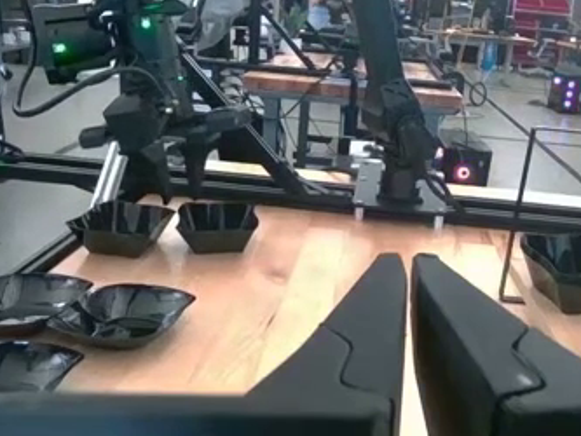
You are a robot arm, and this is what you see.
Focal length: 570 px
Is the spot at <278, 67> more distant from the camera than 300 cm? no
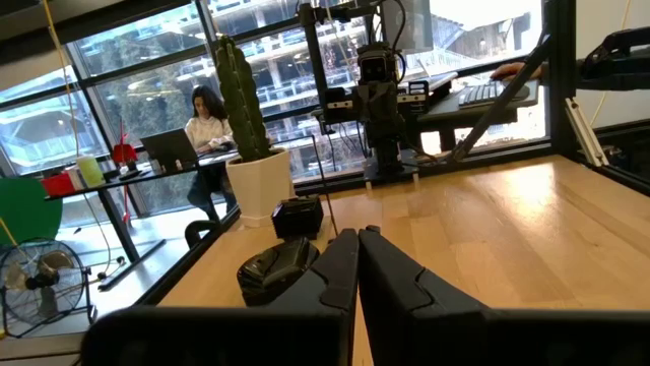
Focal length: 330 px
Is the spot at <126, 125> more distant from the camera than 500 cm? no
